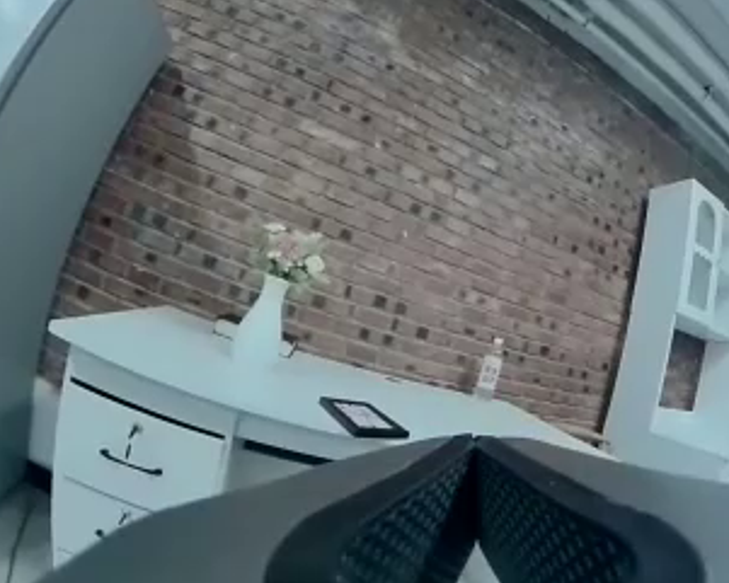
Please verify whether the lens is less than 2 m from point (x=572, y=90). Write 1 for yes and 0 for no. 1
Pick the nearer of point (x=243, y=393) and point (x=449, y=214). point (x=243, y=393)
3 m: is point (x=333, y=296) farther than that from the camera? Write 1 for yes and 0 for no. 0
